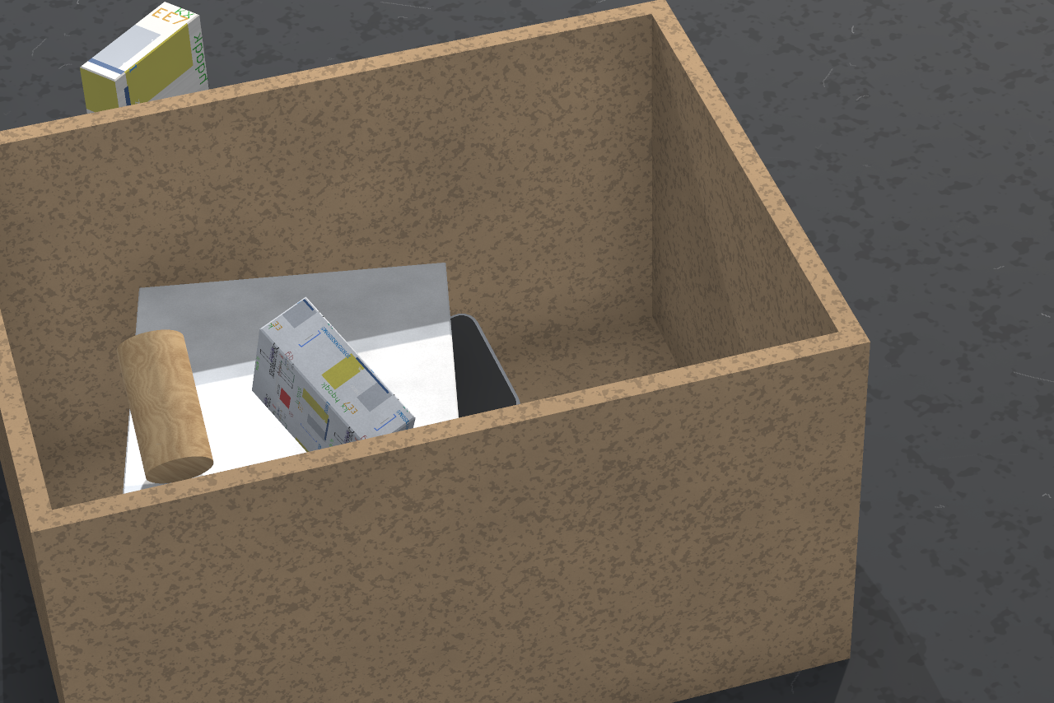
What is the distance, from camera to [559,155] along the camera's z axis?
5.343ft

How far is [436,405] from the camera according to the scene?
4.820 feet

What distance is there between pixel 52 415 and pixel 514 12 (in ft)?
1.628

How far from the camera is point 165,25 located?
6.064ft

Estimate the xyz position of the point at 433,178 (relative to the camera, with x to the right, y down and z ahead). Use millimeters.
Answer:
(-52, -96, 1613)

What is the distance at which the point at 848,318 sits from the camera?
1.391 m

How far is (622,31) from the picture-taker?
1.586m

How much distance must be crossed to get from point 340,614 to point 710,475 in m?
0.189

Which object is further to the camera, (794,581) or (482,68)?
(482,68)

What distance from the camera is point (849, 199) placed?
5.938 feet

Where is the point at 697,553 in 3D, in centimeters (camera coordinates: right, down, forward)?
(8.4, 10.0, 143.7)

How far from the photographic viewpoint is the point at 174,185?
1.564 meters

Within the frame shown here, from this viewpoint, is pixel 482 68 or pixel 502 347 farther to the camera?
pixel 502 347

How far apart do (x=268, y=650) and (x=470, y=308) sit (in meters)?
0.347

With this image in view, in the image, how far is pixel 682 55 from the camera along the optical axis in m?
1.555

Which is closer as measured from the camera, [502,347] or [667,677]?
[667,677]

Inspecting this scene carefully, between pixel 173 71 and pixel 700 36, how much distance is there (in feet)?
1.159
